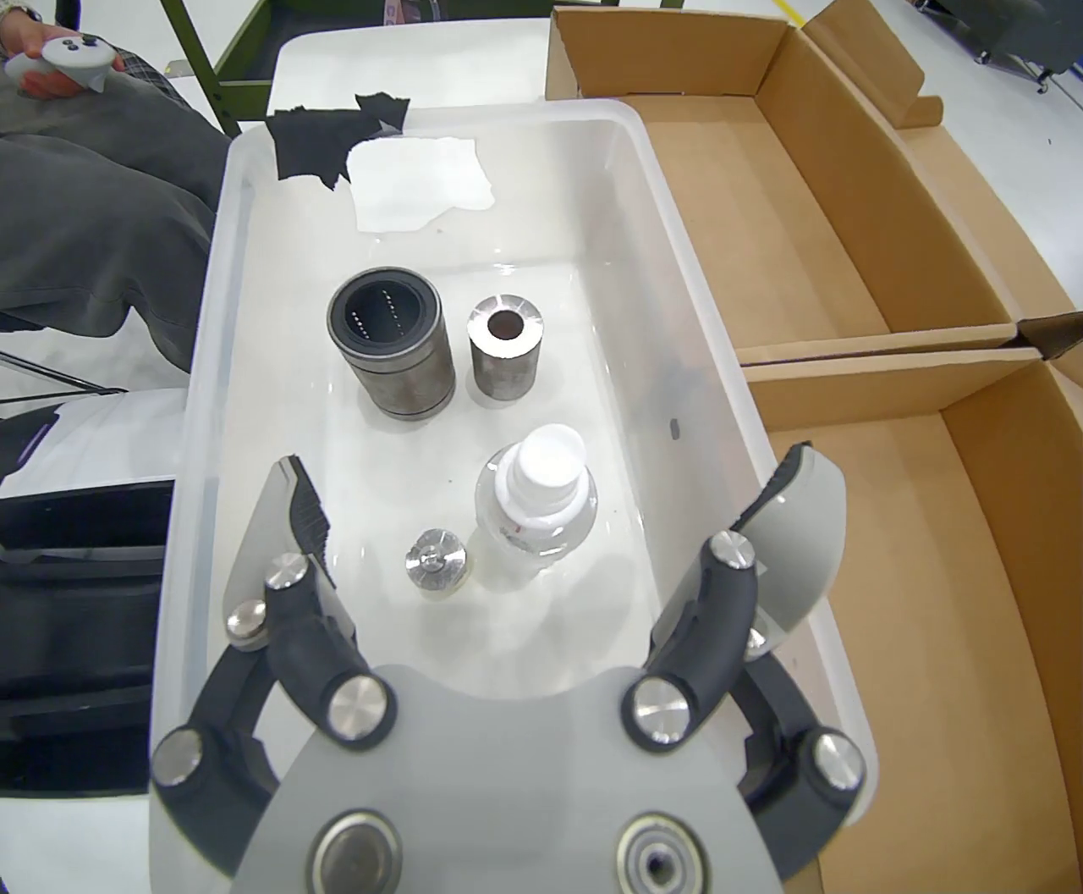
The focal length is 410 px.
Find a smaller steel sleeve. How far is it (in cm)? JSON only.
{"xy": [503, 345], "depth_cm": 19.9}
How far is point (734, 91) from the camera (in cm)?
35.5
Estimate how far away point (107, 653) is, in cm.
42.8
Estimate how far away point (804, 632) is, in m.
0.118
